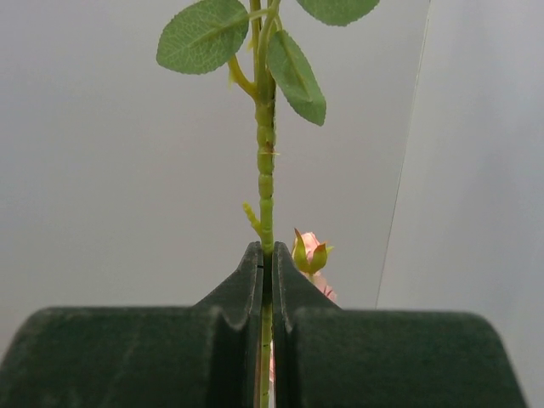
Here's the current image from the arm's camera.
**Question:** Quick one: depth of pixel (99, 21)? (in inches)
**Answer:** Looks like 16.1 inches.

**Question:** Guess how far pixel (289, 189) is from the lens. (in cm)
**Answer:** 51.0 centimetres.

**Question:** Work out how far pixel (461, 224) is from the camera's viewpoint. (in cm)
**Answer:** I'd estimate 40.2 centimetres.

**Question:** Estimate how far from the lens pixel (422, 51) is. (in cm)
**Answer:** 47.3 centimetres.

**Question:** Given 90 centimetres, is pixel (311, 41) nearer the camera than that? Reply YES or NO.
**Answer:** YES.

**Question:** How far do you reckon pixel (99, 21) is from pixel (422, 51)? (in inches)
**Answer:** Around 17.1 inches, point to point.

